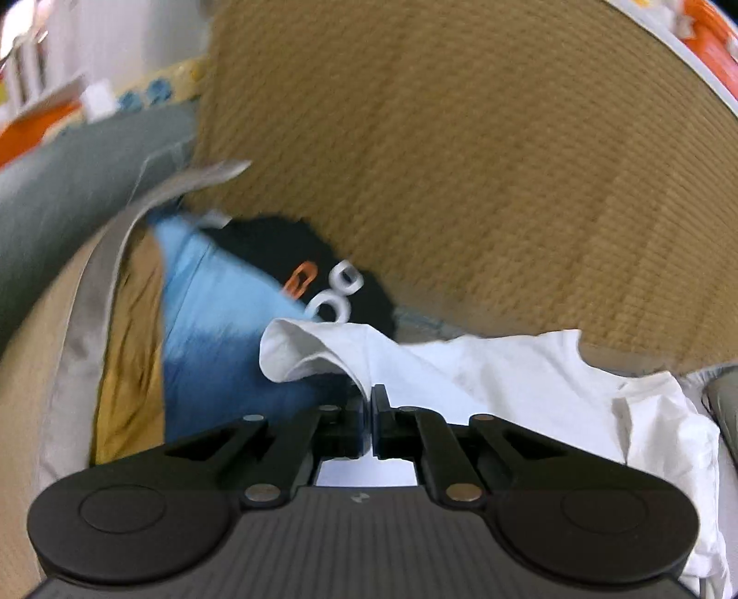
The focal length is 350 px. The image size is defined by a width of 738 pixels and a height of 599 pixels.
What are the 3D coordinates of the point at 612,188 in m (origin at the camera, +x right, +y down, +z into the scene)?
(0.266, -0.129, 0.280)

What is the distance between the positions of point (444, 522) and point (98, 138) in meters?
0.32

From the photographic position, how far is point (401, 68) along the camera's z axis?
0.25 metres

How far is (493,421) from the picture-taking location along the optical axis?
0.289 ft

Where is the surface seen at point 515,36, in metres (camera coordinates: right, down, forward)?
(0.140, -0.250, 0.217)

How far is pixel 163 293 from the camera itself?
0.16 metres

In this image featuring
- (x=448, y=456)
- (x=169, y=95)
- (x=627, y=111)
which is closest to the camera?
(x=448, y=456)

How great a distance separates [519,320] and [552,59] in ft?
0.92

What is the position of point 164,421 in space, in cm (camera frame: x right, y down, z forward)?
(-9.6, 5.4, 14.0)

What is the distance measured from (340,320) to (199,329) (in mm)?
103

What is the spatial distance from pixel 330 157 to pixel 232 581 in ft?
1.07

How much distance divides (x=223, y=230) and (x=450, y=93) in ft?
0.75

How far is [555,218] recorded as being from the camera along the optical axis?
0.30 metres

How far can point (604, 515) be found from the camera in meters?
0.04

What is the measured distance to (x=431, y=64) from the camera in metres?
0.25

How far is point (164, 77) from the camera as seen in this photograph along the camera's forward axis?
0.28m

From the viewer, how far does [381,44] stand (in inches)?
9.52

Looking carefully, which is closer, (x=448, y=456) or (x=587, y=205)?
(x=448, y=456)

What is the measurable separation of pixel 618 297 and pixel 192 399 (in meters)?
0.44

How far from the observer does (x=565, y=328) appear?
35.0 centimetres

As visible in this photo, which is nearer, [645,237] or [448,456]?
[448,456]

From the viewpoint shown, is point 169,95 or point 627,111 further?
point 169,95

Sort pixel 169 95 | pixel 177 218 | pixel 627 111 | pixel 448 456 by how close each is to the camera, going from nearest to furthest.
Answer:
pixel 448 456, pixel 177 218, pixel 627 111, pixel 169 95
